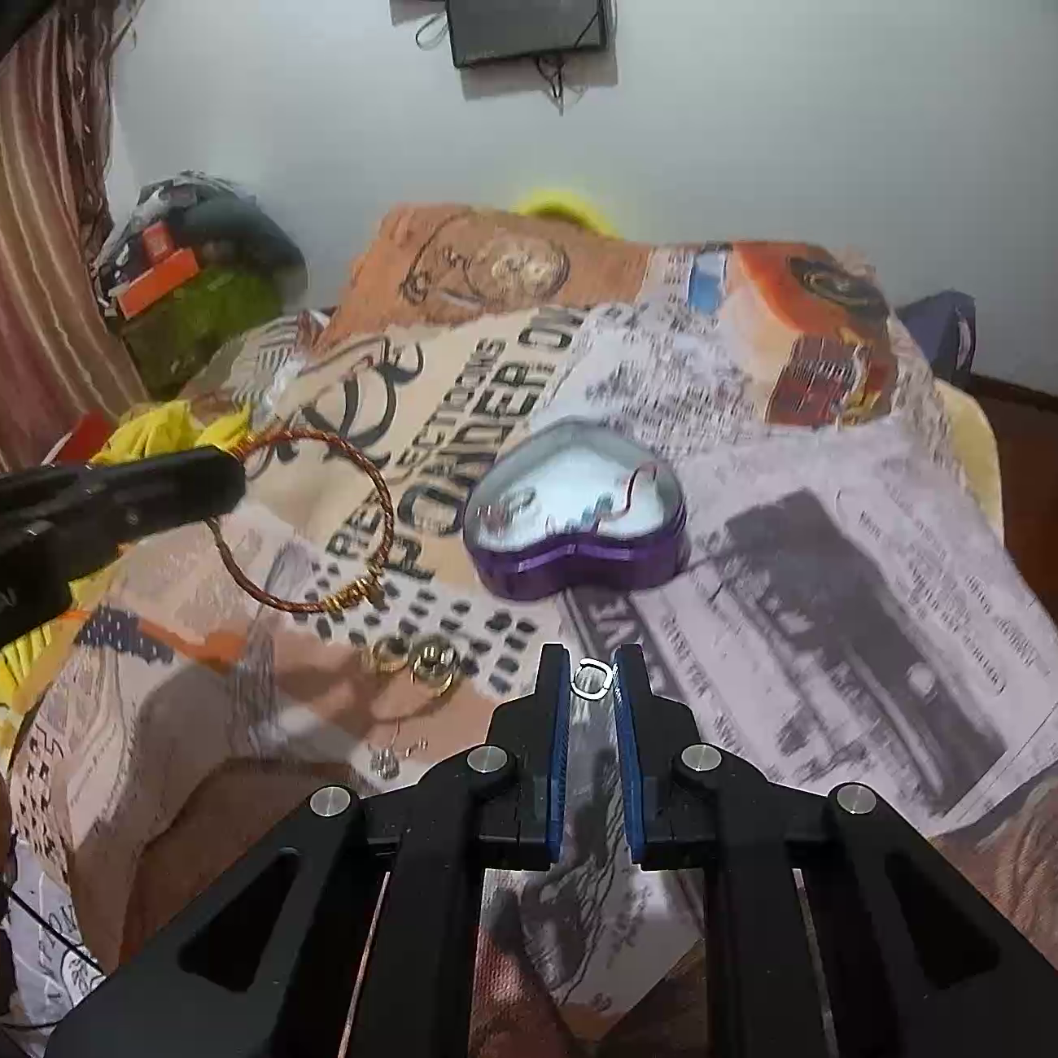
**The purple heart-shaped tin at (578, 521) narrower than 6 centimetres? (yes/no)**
No

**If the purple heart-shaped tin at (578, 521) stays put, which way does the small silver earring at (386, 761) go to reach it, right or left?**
right

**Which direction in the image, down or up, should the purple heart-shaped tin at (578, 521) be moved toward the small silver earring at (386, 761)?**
down

